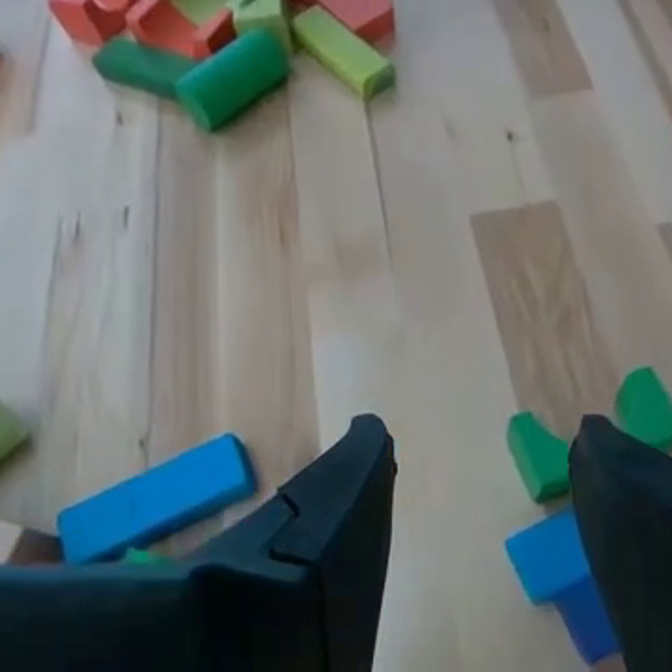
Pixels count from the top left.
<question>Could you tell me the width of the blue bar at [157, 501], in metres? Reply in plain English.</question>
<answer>To grasp the blue bar at [157, 501], the gripper must open about 0.028 metres.</answer>
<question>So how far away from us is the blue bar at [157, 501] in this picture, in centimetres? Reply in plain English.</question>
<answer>The blue bar at [157, 501] has a depth from the camera of 24.1 centimetres.</answer>
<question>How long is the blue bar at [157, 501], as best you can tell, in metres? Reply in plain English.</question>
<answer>Lengthwise, the blue bar at [157, 501] comes in at around 0.078 metres.</answer>
